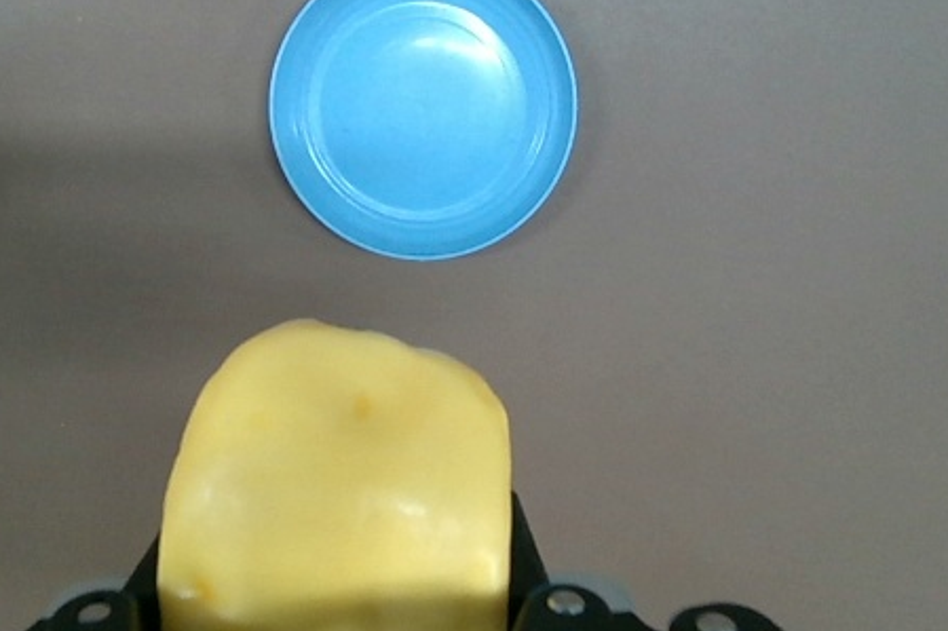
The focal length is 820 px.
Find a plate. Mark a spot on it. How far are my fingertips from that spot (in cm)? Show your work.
Where the fingertips would meet: pixel (350, 528), depth ≈ 16.4 cm
Plate: pixel (425, 85), depth ≈ 53.6 cm
Forward = object depth − fingertip depth = 53.6 − 16.4 = 37.2 cm
Right of the fingertips ≈ 2.5 cm
Down from the fingertips ≈ -15.5 cm
Distance = √(forward² + right² + down²) = √(37.2² + 2.5² + (-15.5)²) = 40.4 cm
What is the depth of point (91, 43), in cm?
54.6
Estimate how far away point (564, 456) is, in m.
0.594
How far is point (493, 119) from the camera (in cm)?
53.9
